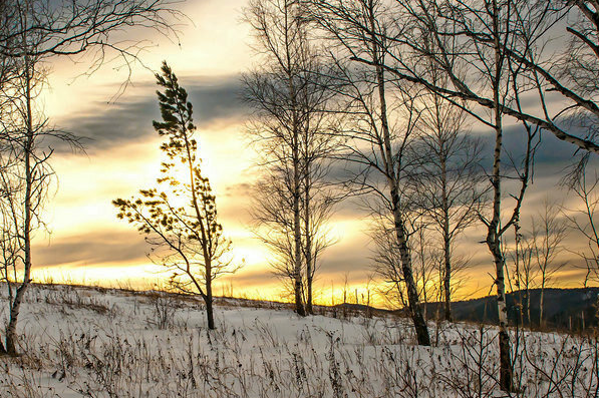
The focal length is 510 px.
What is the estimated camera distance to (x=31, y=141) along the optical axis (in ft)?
29.2

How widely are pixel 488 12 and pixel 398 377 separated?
168 inches

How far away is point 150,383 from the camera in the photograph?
613 centimetres

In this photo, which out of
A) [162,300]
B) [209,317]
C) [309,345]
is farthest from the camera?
[162,300]

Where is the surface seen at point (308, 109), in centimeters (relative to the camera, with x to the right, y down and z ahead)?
(11, -202, 1241)

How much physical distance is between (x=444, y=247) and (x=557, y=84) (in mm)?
17151

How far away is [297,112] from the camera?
57.1 feet

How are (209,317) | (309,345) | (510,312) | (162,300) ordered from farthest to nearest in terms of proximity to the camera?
(162,300)
(209,317)
(309,345)
(510,312)

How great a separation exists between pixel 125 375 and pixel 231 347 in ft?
12.2

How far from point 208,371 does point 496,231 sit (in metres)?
4.15

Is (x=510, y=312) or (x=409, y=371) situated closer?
(x=409, y=371)

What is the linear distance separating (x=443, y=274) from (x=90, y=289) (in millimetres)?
15167

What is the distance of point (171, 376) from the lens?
21.6ft

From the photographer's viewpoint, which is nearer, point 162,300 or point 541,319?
point 541,319

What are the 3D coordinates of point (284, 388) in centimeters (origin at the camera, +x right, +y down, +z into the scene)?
(-20, 228, 583)

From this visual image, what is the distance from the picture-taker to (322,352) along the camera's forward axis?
937cm

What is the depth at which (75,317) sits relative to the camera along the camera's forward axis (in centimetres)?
1297

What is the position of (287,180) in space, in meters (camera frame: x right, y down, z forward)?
(-0.56, -0.54, 18.35)

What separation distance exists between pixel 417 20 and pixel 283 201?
43.7ft

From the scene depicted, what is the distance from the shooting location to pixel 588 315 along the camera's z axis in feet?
14.0

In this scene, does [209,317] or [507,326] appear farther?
[209,317]

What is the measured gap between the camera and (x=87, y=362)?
22.8 feet

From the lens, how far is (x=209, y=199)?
17.0m
